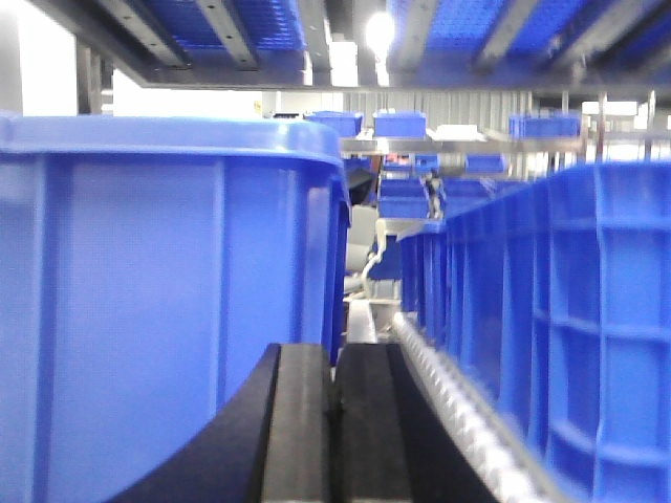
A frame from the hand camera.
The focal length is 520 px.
dist the blue bin at column 157, row 304 to pixel column 567, row 363? Measure in cm. ~21.7 centimeters.
Give me the depth of the blue bin at column 157, row 304. Measure in cm. ~20.9 centimeters.
What's the z-distance of the roller track at column 461, row 419 from the camera? Measure in cm. ~41.6 centimeters.
whats closer to the camera pixel column 657, row 57 or pixel column 78, row 122 Pixel column 78, row 122.
Looking at this photo, what's the depth of pixel column 572, row 339? Measure in cm. ~27.8 centimeters.
Distance from camera: which is greater, pixel column 567, row 363 or pixel column 179, row 121? Pixel column 567, row 363.
